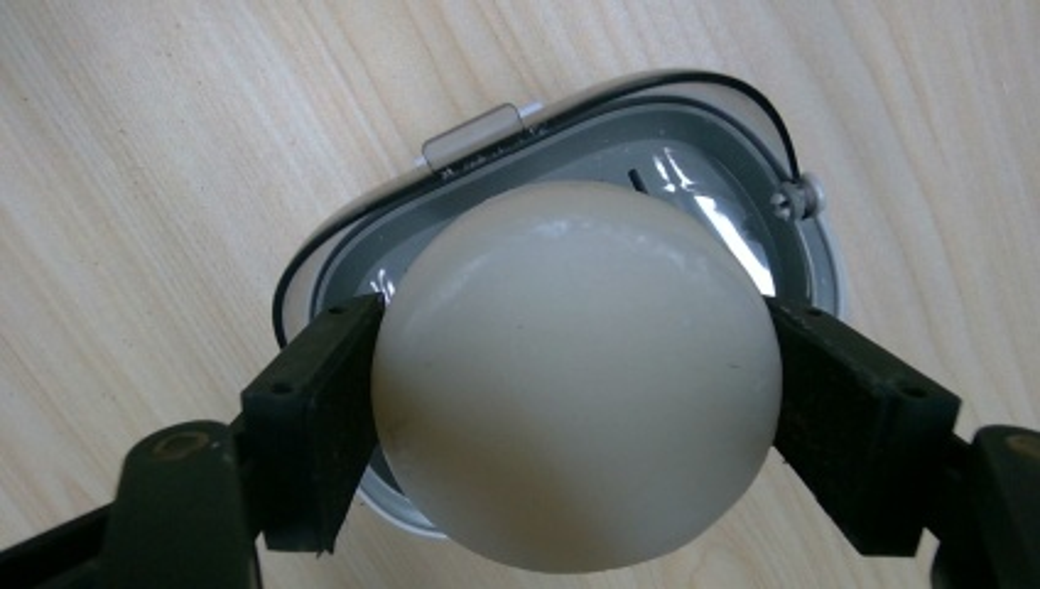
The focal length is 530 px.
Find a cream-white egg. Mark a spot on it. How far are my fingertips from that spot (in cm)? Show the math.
Where the fingertips would meet: pixel (560, 335), depth ≈ 11.2 cm
Cream-white egg: pixel (577, 369), depth ≈ 7.7 cm
Forward = object depth − fingertip depth = 7.7 − 11.2 = -3.5 cm
Right of the fingertips ≈ 0.0 cm
Down from the fingertips ≈ 0.2 cm
Distance = √(forward² + right² + down²) = √((-3.5)² + 0.0² + 0.2²) = 3.5 cm
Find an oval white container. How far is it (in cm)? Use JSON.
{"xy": [739, 128], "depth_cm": 14.6}
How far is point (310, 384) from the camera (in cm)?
6.8
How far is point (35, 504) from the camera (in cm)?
18.9
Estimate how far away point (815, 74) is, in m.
0.158
